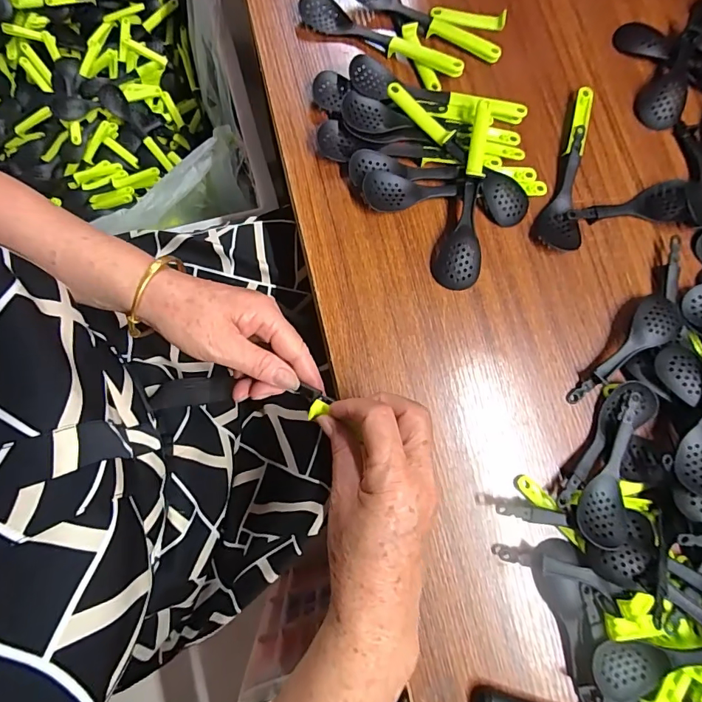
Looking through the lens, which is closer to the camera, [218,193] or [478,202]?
[478,202]

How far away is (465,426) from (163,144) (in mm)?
732

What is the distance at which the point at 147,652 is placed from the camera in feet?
1.312

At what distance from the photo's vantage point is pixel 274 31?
0.426m

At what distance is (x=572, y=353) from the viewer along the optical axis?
0.407 metres

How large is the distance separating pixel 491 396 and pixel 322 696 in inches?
9.77

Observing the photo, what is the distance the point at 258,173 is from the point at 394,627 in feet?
2.022

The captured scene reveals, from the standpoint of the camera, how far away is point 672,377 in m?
0.380

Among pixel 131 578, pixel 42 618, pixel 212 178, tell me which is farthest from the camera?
pixel 212 178

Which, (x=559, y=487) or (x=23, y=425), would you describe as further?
(x=559, y=487)

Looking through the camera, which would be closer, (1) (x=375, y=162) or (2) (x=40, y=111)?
(1) (x=375, y=162)

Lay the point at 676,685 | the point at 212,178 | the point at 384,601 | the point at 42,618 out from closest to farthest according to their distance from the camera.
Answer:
1. the point at 42,618
2. the point at 384,601
3. the point at 676,685
4. the point at 212,178

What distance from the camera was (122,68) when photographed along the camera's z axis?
0.734 meters

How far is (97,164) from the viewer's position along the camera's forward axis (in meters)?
0.723

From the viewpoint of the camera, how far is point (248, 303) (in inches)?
12.66

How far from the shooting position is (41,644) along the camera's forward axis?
174 mm

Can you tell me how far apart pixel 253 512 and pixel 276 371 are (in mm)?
175

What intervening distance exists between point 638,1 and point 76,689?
723 mm

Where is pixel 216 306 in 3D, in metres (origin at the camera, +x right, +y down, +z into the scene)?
(-0.096, -0.033, 0.307)

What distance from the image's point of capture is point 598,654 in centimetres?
36.5

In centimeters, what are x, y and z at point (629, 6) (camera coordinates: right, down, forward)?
(30.4, -37.8, 45.8)

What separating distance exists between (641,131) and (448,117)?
0.207 m

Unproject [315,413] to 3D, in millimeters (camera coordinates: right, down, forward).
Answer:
(-27, 46, 331)
